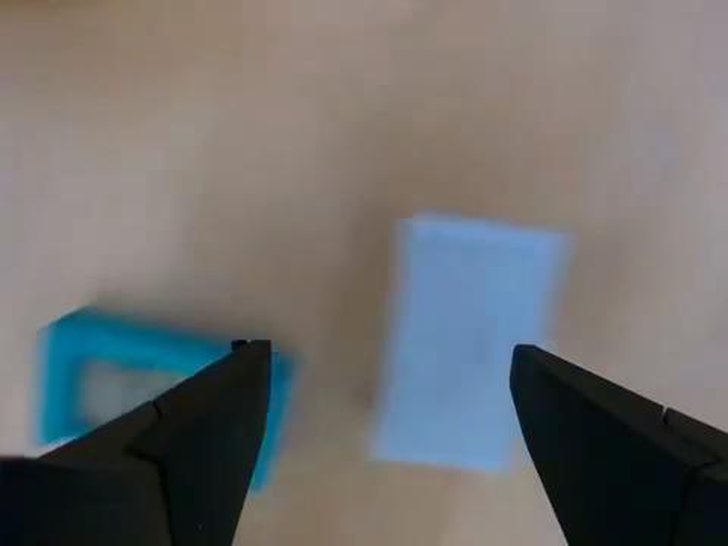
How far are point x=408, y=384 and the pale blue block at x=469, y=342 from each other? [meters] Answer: ~0.021 meters
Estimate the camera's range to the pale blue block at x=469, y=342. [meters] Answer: The pale blue block at x=469, y=342 sits about 0.134 meters away.
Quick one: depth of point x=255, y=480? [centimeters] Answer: The depth is 13.8 centimeters.
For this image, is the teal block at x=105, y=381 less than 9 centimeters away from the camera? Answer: No.
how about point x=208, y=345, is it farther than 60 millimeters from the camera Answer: Yes.
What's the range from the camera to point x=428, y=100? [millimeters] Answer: Estimated at 122 millimeters.
